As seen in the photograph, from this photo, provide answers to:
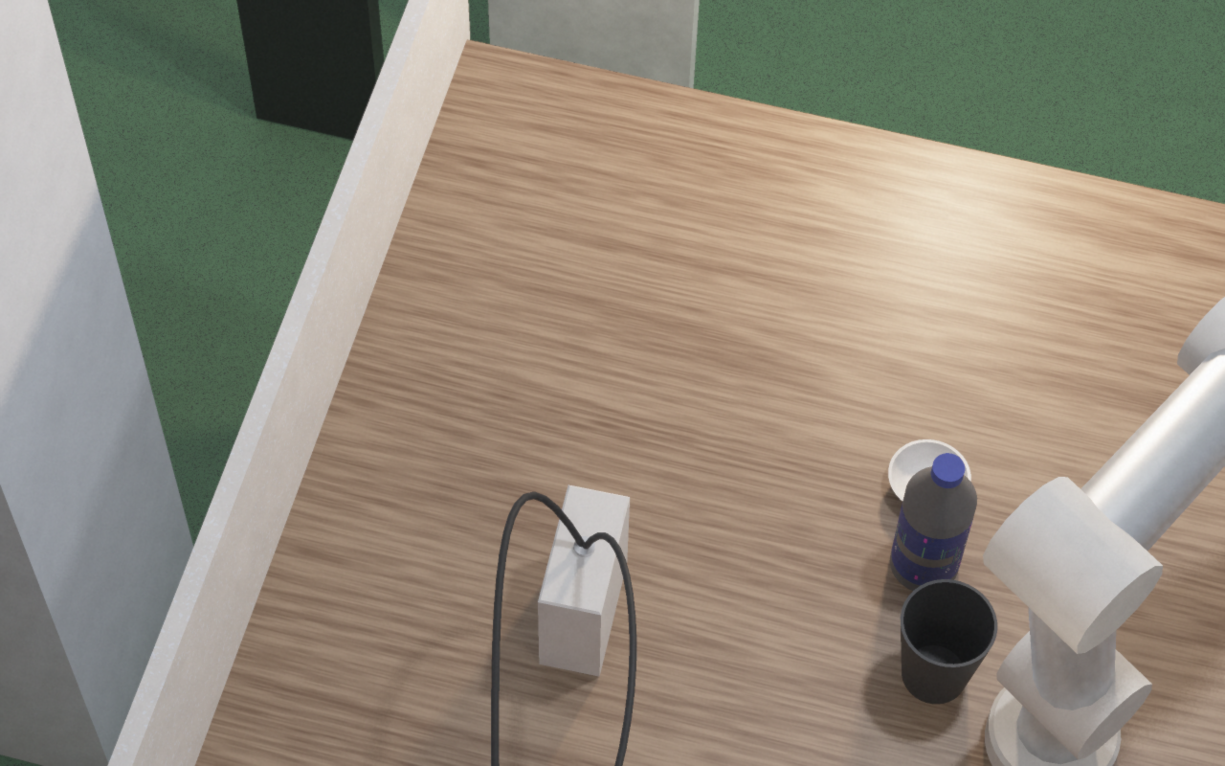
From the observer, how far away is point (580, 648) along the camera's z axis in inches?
94.37

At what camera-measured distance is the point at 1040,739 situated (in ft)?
7.67

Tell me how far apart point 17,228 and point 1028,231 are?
1042 millimetres

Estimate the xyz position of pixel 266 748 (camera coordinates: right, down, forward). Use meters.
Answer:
(-0.323, 0.341, 2.399)

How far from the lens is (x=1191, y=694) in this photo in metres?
2.44

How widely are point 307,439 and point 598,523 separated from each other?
0.34m

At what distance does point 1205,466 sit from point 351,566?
2.830 ft

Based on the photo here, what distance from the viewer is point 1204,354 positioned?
7.037 ft

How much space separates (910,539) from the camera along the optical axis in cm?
242.2

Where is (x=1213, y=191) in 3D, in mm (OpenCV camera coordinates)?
(878, -279, 3753)

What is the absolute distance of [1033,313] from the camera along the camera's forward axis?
2.66 m

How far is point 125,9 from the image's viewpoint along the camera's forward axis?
12.801 ft

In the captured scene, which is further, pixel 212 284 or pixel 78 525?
pixel 212 284

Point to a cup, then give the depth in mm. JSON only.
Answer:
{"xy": [944, 638], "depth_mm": 2448}

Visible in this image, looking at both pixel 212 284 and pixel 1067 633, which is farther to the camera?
pixel 212 284

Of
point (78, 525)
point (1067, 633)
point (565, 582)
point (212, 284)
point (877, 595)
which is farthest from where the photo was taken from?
point (212, 284)

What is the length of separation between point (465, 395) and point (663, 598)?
0.991 feet

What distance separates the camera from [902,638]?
2.35 meters
